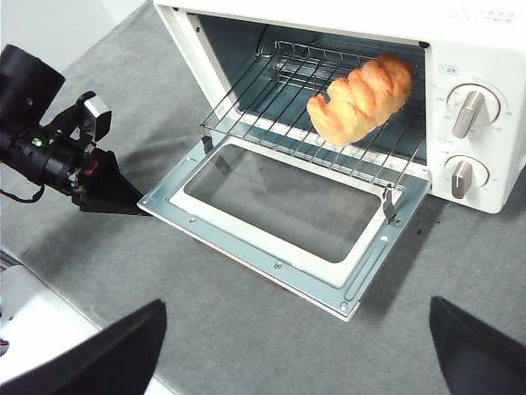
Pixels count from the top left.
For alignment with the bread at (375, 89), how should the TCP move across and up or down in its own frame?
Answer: 7.2 cm to the right, 4.2 cm up
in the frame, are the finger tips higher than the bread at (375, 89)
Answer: no
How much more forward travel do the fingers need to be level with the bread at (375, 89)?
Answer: 28.8 cm
